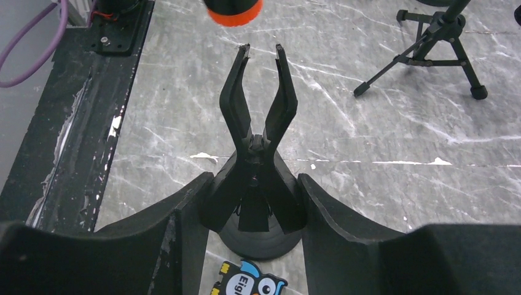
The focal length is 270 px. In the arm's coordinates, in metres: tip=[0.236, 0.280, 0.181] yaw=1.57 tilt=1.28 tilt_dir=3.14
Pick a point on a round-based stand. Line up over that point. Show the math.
Round-based stand: pixel (257, 246)
Where the gripper would land: (255, 179)
Offset right in the image ≈ -0.002 m
Offset up in the image ≈ -0.026 m
Image right, in the arm's axes = (cos(yaw), sin(yaw)) = (cos(1.57), sin(1.57)) = (0.001, 1.000)
Image up, in the arm's axes = (-sin(yaw), cos(yaw)) = (-1.000, 0.001)
Move = offset right × image right + offset up × image up = -0.002 × (0.001, 1.000) + (-0.026) × (-1.000, 0.001) = (0.026, -0.002) m
Goal = tip + move = (0.236, 0.280) + (0.026, -0.002) = (0.262, 0.278) m
Length of the move = √(0.026² + (-0.002)²) = 0.026 m
Already lined up (within 0.02 m)? 0.026 ≥ 0.02, so no
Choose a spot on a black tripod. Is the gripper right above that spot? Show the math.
Black tripod: pixel (443, 30)
Where the gripper would land: (255, 179)
Offset right in the image ≈ 0.218 m
Offset up in the image ≈ 0.210 m
Image right, in the arm's axes = (cos(yaw), sin(yaw)) = (cos(1.57), sin(1.57)) = (0.001, 1.000)
Image up, in the arm's axes = (-sin(yaw), cos(yaw)) = (-1.000, 0.001)
Move = offset right × image right + offset up × image up = 0.218 × (0.001, 1.000) + 0.210 × (-1.000, 0.001) = (-0.210, 0.218) m
Goal = tip + move = (0.236, 0.280) + (-0.210, 0.218) = (0.026, 0.498) m
Length of the move = √((-0.210)² + 0.218²) = 0.303 m
Lined up (within 0.02 m)? 0.303 ≥ 0.02, so no
